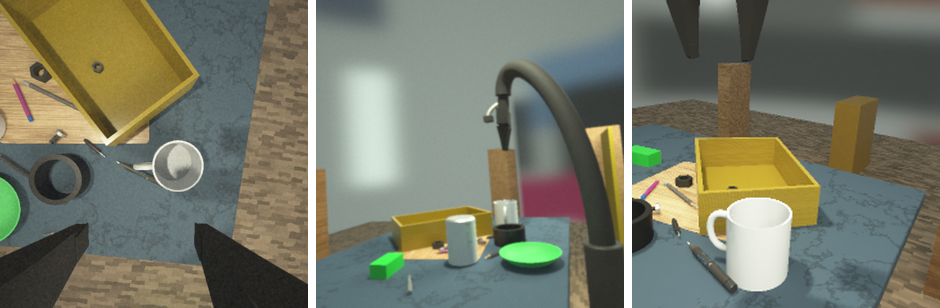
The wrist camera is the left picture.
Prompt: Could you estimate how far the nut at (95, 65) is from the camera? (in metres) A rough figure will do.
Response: 0.39 m

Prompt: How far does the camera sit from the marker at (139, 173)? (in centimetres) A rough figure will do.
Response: 39 cm

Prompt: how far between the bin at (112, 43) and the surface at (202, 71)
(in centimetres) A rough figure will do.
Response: 20 cm

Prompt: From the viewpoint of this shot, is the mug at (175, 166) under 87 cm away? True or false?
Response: true

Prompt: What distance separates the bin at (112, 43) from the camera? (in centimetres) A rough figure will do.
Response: 39 cm

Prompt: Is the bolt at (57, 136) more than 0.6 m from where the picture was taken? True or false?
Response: false

